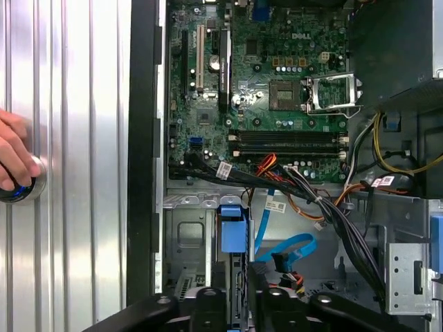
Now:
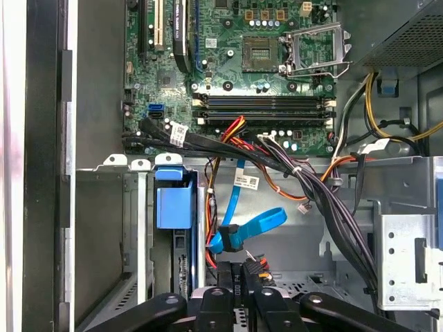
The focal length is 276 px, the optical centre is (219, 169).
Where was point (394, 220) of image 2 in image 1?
[398, 248]
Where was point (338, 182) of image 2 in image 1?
[350, 206]
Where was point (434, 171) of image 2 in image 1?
[429, 211]
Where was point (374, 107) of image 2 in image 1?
[380, 141]
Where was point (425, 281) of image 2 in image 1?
[421, 293]
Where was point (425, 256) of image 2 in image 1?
[421, 274]
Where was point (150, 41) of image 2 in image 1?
[192, 84]
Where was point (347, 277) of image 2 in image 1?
[356, 285]
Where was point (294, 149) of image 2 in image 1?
[313, 176]
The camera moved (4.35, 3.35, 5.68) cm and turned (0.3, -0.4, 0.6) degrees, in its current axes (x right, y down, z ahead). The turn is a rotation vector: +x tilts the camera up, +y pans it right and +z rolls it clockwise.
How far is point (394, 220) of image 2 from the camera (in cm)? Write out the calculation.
Match in image 1: (398, 248)
Lens distortion: small
With the camera's turn undone = (398, 248) rotated by (-0.3, 0.4, -0.6) degrees = (402, 248)
Disparity in y = 248 − 220 = 28 px
Pixels from centre = 248 − 169 = 79 px
Depth = (focal length × move down − pixels from centre × move ahead) / disparity = (276 × 3.35 − 79 × 5.68) / 28 = (924.6 − 448.72) / 28 = 475.88 / 28 = 17.0 cm
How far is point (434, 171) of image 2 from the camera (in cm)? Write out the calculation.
Match in image 1: (429, 211)
Lens distortion: small
With the camera's turn undone = (429, 211) rotated by (-0.3, 0.4, -0.6) degrees = (433, 210)
Disparity in y = 210 − 171 = 39 px
Pixels from centre = 210 − 169 = 41 px
Depth = (focal length × move down − pixels from centre × move ahead) / disparity = (276 × 3.35 − 41 × 5.68) / 39 = (924.6 − 232.88) / 39 = 691.72 / 39 = 17.7 cm
